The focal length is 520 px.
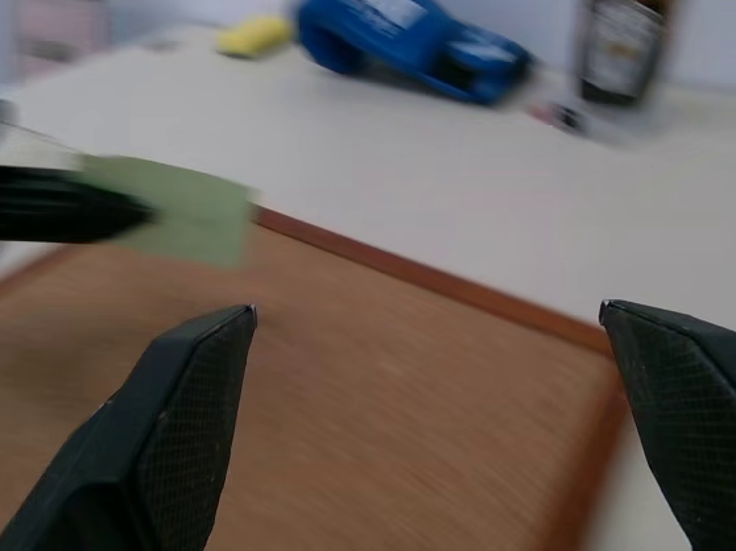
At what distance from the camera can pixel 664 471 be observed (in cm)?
8.0

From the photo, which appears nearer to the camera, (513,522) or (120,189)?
(513,522)

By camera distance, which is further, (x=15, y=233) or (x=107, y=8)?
(x=107, y=8)

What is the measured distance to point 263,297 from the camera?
1.033 ft

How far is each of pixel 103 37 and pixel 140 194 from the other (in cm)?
88.6

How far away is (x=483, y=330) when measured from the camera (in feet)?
0.906

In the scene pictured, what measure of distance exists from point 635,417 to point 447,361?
172 millimetres

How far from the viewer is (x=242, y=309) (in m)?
0.099

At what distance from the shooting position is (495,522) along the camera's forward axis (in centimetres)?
19.7

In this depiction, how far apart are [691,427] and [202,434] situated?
7.0cm

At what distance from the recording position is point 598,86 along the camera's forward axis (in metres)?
0.455

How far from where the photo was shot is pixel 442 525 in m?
0.198

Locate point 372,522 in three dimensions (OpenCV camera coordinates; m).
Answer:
(0.002, 0.097, 0.202)

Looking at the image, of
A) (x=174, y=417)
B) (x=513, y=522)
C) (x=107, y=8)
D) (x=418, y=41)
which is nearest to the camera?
(x=174, y=417)

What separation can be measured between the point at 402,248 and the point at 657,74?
0.928 feet

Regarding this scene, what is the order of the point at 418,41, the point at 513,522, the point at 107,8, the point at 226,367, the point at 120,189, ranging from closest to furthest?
the point at 226,367 < the point at 513,522 < the point at 120,189 < the point at 418,41 < the point at 107,8

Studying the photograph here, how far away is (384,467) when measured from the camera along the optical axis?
0.723ft

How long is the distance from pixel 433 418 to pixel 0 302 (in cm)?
29.5

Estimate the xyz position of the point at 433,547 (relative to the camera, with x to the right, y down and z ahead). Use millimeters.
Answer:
(24, 102, 192)

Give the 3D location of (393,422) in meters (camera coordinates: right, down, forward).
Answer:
(0.012, 0.067, 0.237)

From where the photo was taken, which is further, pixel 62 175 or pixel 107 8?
pixel 107 8

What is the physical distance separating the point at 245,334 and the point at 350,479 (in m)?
0.140

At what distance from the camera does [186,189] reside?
24.4 cm
